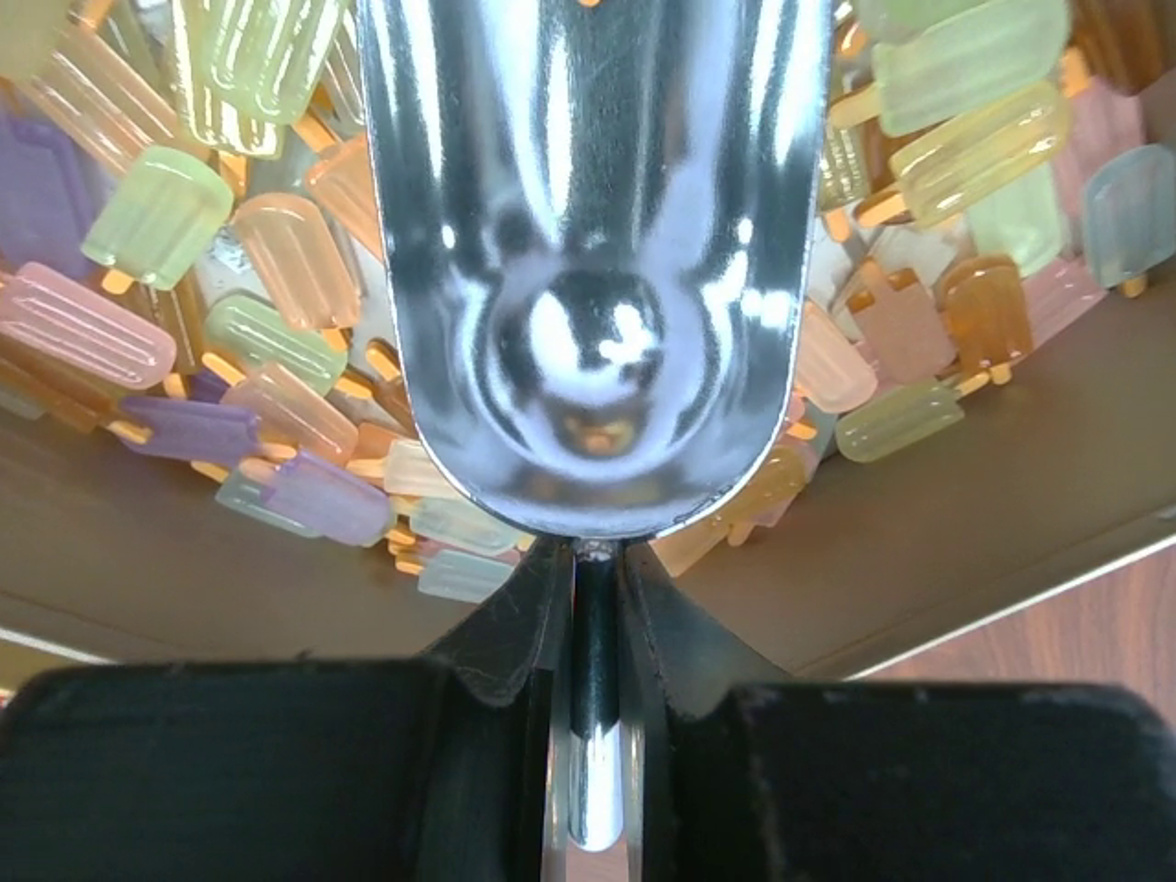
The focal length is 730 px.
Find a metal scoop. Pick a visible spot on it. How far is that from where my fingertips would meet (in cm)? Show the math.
Where the fingertips would meet: pixel (595, 539), depth ≈ 14.9 cm
Metal scoop: pixel (594, 166), depth ≈ 9.8 cm
Ahead = object depth − fingertip depth = 9.8 − 14.9 = -5.1 cm
Right of the fingertips ≈ 0.0 cm
Down from the fingertips ≈ -5.7 cm
Straight-line distance = √(ahead² + right² + down²) = √((-5.1)² + 0.0² + (-5.7)²) = 7.6 cm
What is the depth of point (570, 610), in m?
0.11
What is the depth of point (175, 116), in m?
0.11
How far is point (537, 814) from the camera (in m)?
0.07
